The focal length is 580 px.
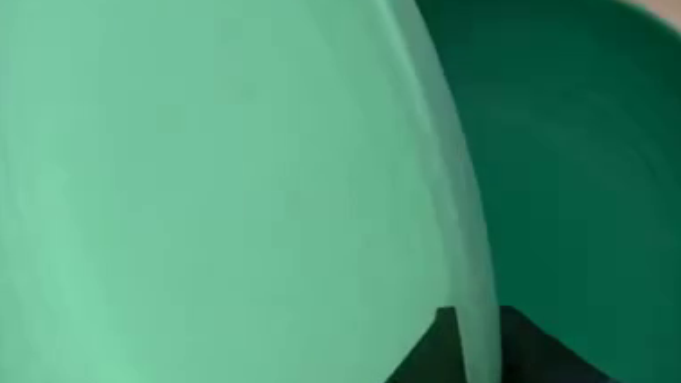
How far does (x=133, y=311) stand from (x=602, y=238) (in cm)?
19.1

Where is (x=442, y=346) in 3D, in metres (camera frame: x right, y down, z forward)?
(0.015, 0.023, 0.083)

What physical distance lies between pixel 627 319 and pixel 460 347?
0.20 m

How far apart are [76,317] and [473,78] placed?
0.598 ft

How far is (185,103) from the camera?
5.91 inches

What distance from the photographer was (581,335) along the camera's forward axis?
25.0cm

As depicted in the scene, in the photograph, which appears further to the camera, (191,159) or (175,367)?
(175,367)

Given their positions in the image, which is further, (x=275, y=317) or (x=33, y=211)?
(x=33, y=211)

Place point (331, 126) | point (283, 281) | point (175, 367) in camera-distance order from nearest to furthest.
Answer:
point (331, 126), point (283, 281), point (175, 367)

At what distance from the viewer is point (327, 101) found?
0.12m

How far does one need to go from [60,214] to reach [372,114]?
13.0 cm

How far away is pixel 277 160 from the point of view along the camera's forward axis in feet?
0.44

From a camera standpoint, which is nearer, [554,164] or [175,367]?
[175,367]

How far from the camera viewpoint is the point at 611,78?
9.14 inches

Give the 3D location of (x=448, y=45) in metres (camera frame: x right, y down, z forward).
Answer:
(0.048, -0.064, 0.256)

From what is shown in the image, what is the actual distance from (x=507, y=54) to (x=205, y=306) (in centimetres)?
16.6

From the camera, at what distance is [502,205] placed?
0.859 feet

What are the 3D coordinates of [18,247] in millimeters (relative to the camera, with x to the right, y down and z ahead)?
(-104, 19, 204)

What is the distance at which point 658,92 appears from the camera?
0.22m

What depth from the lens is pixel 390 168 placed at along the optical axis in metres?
0.11

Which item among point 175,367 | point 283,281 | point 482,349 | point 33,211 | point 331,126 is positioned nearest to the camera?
point 482,349

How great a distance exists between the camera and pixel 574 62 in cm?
23.8
